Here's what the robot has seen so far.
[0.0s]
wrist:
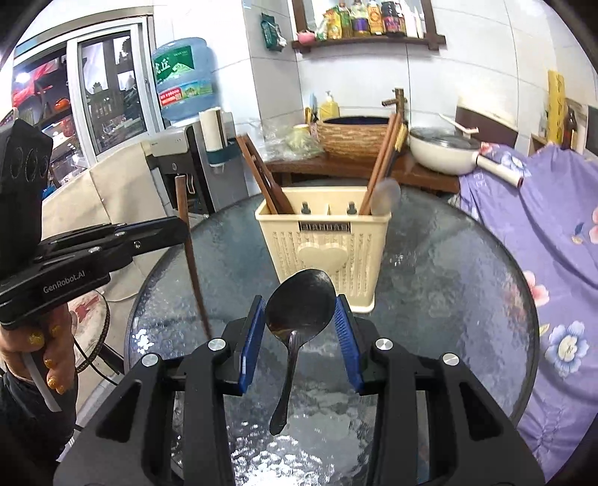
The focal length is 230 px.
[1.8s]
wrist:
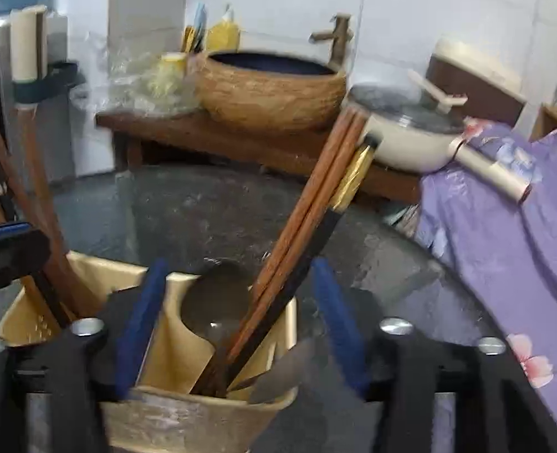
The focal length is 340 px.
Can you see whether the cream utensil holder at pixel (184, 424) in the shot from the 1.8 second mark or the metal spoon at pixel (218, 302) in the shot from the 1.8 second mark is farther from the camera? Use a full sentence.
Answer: Of the cream utensil holder at pixel (184, 424) in the shot from the 1.8 second mark and the metal spoon at pixel (218, 302) in the shot from the 1.8 second mark, the more distant from the viewpoint is the metal spoon.
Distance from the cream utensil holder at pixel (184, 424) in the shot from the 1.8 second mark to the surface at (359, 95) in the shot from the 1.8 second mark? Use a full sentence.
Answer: Measured point to point, the surface at (359, 95) in the shot from the 1.8 second mark and the cream utensil holder at pixel (184, 424) in the shot from the 1.8 second mark are 27.3 inches apart.
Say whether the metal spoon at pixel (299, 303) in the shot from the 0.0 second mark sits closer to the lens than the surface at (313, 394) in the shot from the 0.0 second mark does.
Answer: yes
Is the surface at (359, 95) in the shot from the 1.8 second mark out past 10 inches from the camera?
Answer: yes
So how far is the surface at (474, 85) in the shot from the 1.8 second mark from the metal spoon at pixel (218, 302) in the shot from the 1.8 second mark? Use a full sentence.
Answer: The distance of the surface at (474, 85) in the shot from the 1.8 second mark from the metal spoon at pixel (218, 302) in the shot from the 1.8 second mark is about 32.4 inches.
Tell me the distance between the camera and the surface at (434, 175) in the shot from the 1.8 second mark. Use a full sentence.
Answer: From the look of it, the surface at (434, 175) in the shot from the 1.8 second mark is 27.1 inches from the camera.
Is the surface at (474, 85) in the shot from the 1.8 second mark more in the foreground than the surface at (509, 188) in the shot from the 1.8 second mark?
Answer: no
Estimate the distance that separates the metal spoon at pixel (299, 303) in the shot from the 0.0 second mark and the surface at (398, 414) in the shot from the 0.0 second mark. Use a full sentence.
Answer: The real-world distance between the metal spoon at pixel (299, 303) in the shot from the 0.0 second mark and the surface at (398, 414) in the shot from the 0.0 second mark is approximately 3.3 inches.
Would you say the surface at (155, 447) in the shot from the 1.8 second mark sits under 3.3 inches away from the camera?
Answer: no
